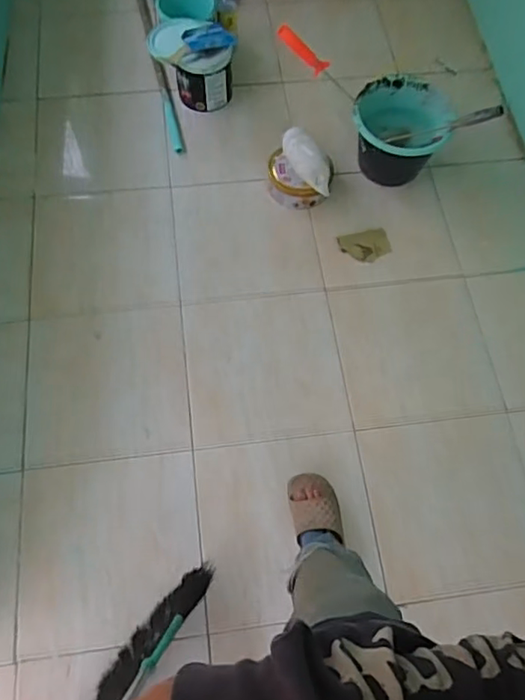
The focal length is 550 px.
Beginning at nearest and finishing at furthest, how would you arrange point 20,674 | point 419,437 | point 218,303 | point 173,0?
point 20,674 < point 419,437 < point 218,303 < point 173,0

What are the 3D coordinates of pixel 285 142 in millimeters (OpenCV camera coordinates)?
(67, -613, 1635)

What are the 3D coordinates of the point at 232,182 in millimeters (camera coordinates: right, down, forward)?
(-89, -504, 1669)

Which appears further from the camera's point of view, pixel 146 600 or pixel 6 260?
pixel 6 260

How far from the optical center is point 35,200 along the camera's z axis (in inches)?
65.35

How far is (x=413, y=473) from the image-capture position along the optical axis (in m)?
1.301

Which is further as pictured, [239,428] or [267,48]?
[267,48]

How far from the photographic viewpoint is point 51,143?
179.3cm

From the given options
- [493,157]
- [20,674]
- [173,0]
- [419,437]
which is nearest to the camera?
[20,674]

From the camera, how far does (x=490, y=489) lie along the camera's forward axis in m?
1.276

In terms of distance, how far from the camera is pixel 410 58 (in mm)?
1921

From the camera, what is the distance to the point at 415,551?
4.057 feet

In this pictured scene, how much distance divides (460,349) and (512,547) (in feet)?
1.594

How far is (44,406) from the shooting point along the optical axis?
1363mm

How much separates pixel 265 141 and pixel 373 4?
812 millimetres

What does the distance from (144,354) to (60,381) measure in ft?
0.709

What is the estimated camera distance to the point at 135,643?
1139 millimetres

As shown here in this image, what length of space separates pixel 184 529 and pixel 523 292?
1068 mm

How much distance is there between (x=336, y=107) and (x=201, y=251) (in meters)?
0.686

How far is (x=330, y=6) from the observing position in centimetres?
206.6

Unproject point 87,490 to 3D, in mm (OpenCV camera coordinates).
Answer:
(-395, 317, 1252)

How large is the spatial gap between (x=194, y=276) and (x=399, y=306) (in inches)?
22.52

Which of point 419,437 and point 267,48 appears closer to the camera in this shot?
point 419,437
